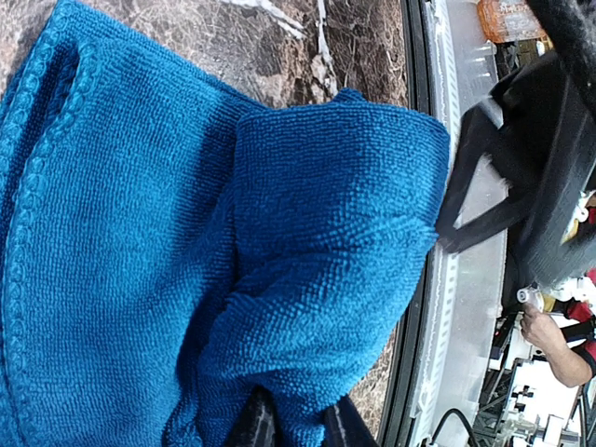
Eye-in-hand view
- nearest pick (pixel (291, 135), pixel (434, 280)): pixel (291, 135)
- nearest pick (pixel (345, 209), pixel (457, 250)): pixel (345, 209)
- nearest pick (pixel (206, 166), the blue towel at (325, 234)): blue towel at (325, 234)
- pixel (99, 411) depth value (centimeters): 6.8
